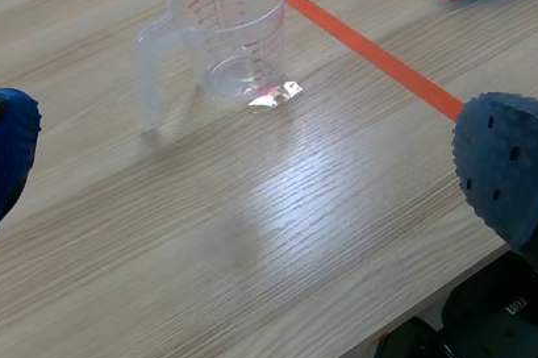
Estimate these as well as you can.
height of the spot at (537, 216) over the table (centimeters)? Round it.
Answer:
~22 centimeters.
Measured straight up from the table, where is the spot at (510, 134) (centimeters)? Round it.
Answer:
~23 centimeters.
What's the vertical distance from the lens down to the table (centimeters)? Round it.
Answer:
~30 centimeters.
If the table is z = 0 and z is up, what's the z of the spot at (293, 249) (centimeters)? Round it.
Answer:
~0 centimeters.
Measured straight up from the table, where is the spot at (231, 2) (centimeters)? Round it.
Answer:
~6 centimeters.
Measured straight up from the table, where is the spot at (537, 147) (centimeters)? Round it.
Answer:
~23 centimeters.
